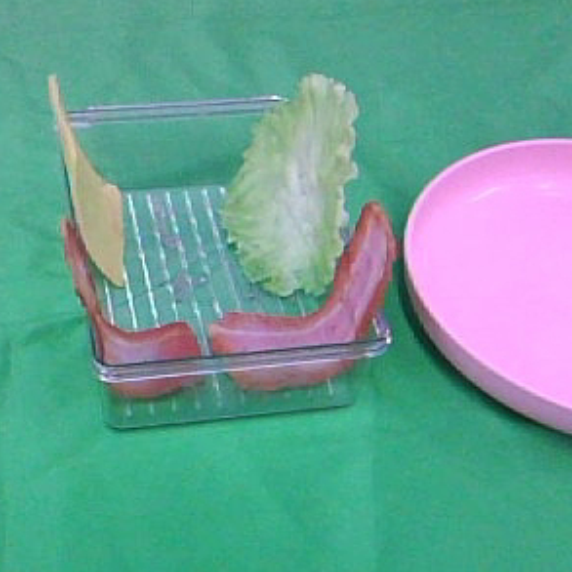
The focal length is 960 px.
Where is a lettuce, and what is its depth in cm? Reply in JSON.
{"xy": [284, 213], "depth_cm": 49.3}
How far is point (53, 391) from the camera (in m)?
0.461
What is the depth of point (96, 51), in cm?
64.5
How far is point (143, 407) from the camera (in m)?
0.442
